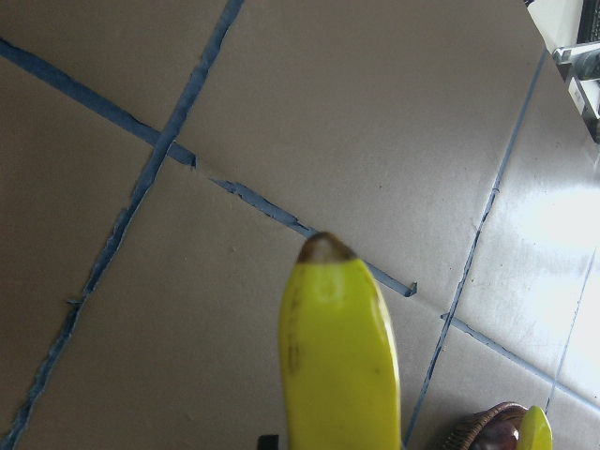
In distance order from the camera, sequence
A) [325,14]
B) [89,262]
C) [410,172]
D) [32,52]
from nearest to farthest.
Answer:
[32,52]
[89,262]
[325,14]
[410,172]

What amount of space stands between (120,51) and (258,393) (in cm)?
26.7

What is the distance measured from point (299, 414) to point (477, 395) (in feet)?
1.744

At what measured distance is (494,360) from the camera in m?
0.606

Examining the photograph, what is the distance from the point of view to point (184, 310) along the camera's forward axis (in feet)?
0.996

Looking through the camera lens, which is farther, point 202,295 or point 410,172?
point 410,172

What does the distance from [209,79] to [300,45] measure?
0.283 feet

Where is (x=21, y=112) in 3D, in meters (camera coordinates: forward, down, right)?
(0.231, -0.061, -0.149)

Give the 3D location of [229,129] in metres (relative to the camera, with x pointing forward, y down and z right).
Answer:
(0.309, -0.069, -0.050)

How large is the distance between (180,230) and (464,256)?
36.3 cm

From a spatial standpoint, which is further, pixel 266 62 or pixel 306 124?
pixel 306 124

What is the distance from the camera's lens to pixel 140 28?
0.264m

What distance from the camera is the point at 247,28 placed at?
0.309 metres

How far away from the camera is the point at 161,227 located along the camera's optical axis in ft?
0.941

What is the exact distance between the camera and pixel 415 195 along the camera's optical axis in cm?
45.3

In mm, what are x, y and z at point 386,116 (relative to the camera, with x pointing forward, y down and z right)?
(411, -104, 81)

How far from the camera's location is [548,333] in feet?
2.356

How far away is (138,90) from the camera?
268mm

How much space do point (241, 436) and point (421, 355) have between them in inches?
9.26

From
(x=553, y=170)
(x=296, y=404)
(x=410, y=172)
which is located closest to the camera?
(x=296, y=404)

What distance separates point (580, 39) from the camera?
0.875 m

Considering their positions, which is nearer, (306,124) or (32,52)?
(32,52)

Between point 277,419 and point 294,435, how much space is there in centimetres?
24.7
